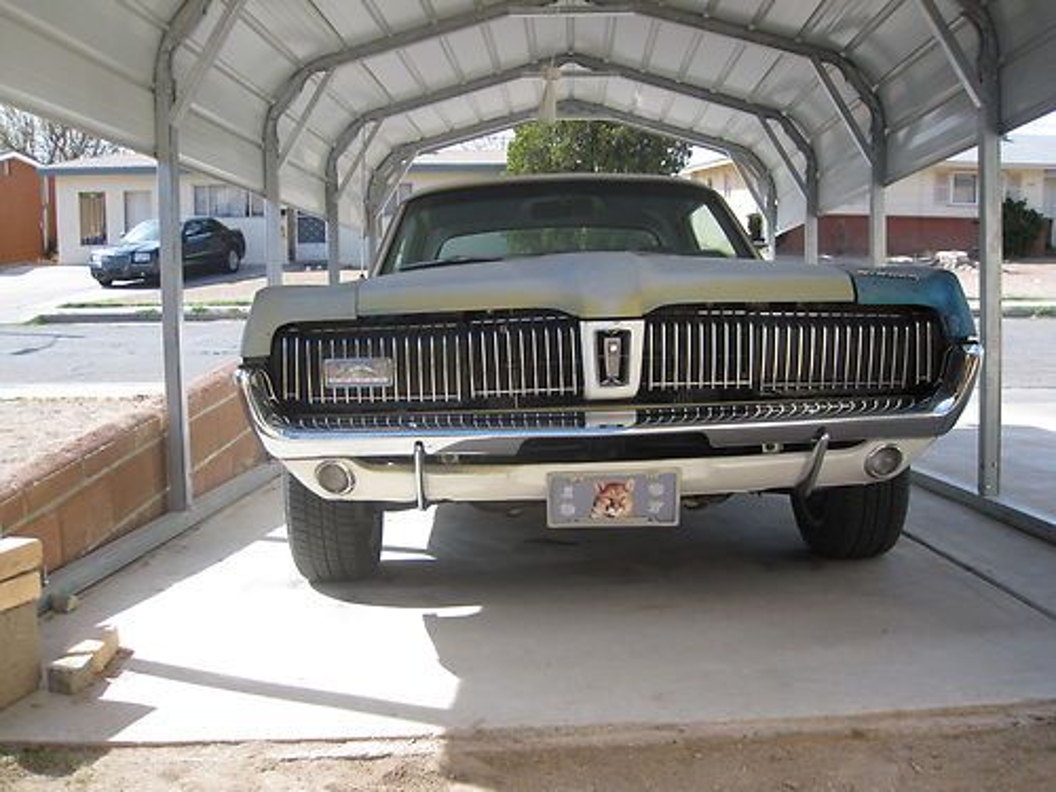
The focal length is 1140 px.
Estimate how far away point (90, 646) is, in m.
4.20
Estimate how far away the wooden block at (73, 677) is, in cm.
393.0
